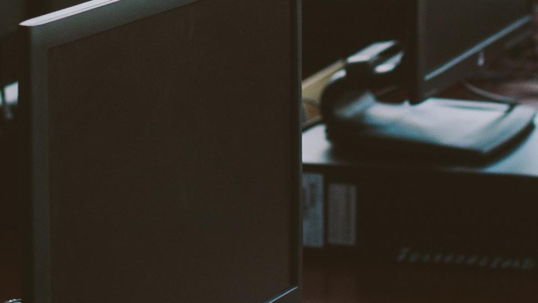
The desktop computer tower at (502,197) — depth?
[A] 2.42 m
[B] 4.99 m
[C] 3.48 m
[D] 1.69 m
[A] 2.42 m
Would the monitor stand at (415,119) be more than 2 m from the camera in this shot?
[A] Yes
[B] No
[A] Yes
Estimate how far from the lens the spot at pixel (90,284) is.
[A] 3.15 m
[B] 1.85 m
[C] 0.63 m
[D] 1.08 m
[B] 1.85 m
